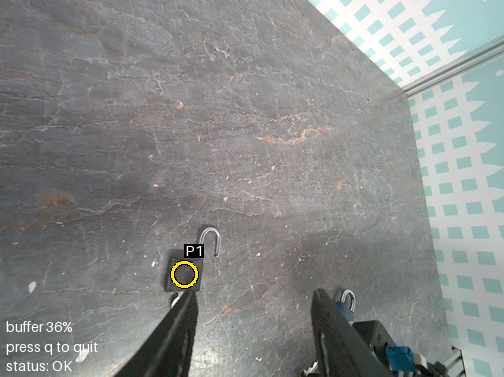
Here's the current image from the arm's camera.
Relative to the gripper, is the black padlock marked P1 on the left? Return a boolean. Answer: true
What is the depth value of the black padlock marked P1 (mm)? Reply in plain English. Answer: From the viewpoint of this photo, the black padlock marked P1 is 195 millimetres away.
